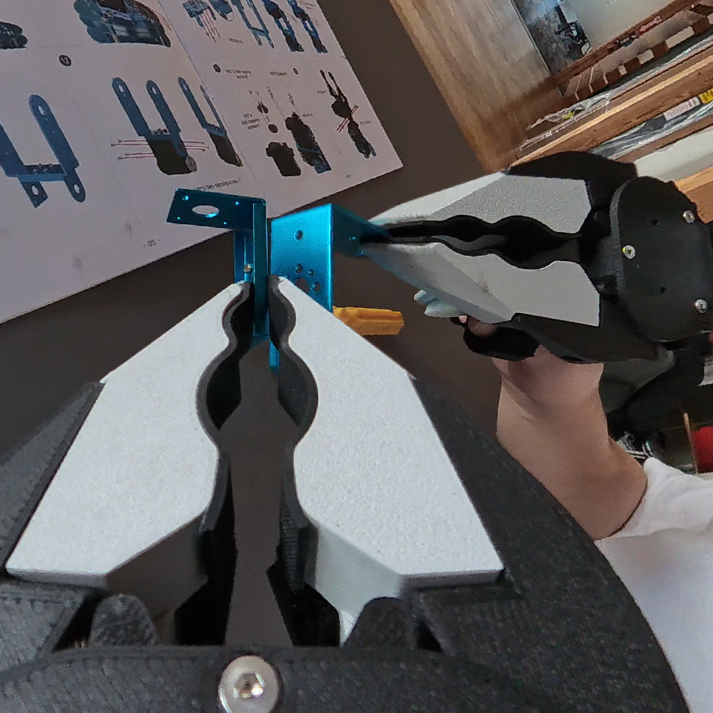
Query: How far into the scene is point (292,263), counting from the camera?
Result: 6.5 inches
Query: distance from camera to point (54,284)?
Result: 6.9 inches
Query: Given point (268,163) and point (78,621), return the one closer to the camera.
Result: point (78,621)
Query: What's the z-distance of point (586,315) from the camera?
Result: 9.0 inches
Query: Depth to point (207,114), please.
Result: 10.3 inches
Query: how far away is point (246,26) from the camera in this shot
Result: 13.0 inches
Query: Measure how far point (268,163) and point (207,114) are from each other.
Result: 2.0 inches
